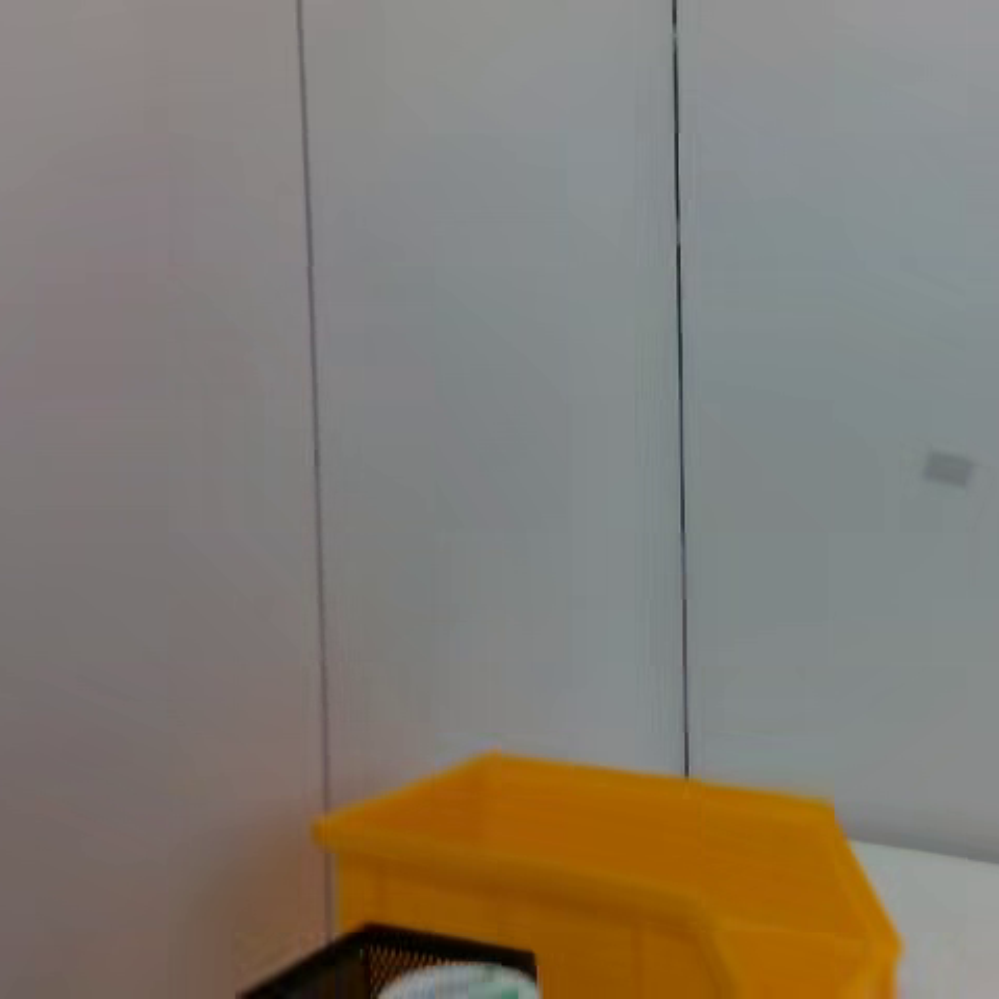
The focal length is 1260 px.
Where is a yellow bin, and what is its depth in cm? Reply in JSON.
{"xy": [644, 885], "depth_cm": 48.1}
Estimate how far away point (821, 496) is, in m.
0.922
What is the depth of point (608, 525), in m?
0.885
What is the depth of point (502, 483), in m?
0.774
